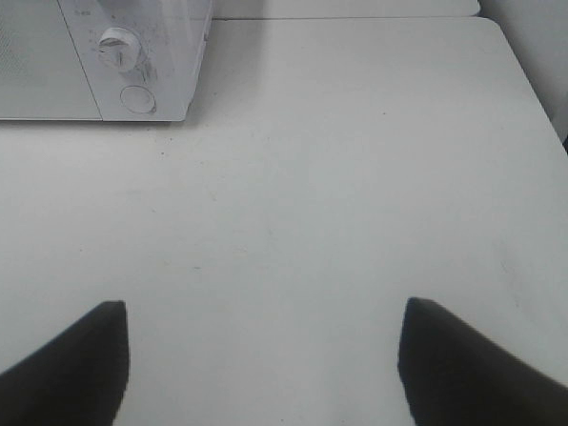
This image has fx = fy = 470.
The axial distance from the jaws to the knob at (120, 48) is 36cm.
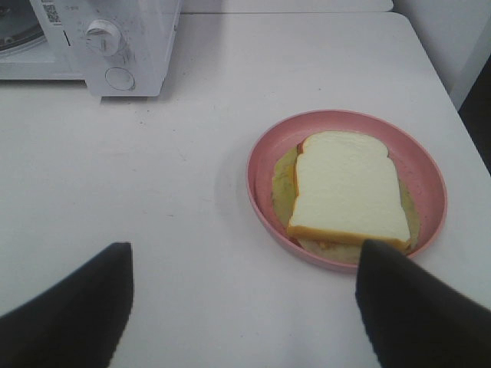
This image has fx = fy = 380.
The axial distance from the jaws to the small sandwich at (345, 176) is 25cm.
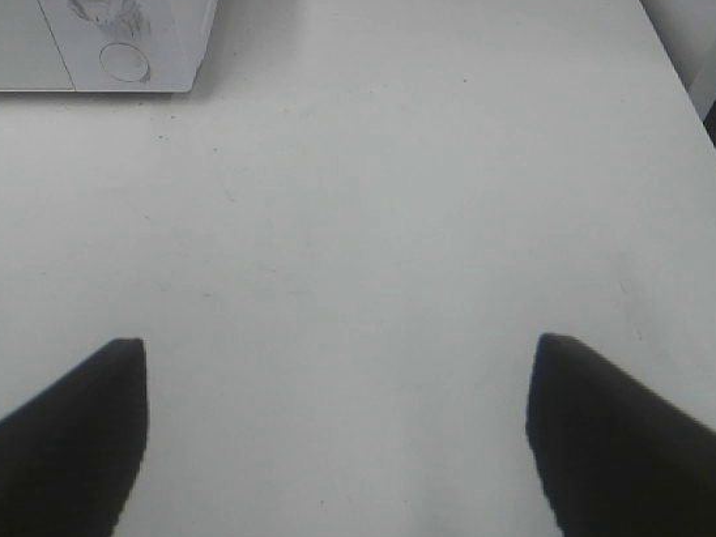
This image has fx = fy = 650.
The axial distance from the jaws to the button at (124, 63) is 41cm.
